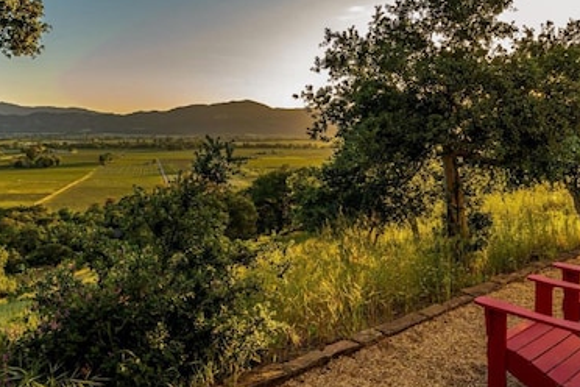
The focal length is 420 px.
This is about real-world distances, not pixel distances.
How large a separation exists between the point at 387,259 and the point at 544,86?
111 inches

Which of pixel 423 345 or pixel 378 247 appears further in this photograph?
pixel 378 247

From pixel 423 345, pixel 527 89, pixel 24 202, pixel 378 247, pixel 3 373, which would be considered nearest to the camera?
pixel 3 373

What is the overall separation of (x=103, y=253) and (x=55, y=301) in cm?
45

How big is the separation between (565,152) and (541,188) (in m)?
6.73

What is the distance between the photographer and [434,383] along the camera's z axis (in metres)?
3.39

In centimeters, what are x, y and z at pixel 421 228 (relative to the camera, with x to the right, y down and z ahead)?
(218, 54, 710)

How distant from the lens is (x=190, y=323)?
3221 mm

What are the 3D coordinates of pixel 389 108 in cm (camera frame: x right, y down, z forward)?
(124, -109, 521)

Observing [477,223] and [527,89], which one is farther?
[477,223]

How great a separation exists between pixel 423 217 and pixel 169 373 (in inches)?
207

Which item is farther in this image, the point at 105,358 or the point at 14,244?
the point at 14,244

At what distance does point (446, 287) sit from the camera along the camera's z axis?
5004mm

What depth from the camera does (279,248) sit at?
3.99 m

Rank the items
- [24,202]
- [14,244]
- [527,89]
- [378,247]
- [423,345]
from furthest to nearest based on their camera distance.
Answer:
[24,202] → [14,244] → [378,247] → [527,89] → [423,345]

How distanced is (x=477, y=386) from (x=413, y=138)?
2.69 m

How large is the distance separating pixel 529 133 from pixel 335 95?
2.39 metres

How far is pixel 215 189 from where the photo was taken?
12.0ft

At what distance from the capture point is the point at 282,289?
471 cm

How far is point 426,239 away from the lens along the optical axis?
6.43 meters

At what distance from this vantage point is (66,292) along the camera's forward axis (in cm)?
317

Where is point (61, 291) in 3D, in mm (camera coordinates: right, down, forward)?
(-1690, 703, 3169)

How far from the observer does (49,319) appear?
3.08 metres
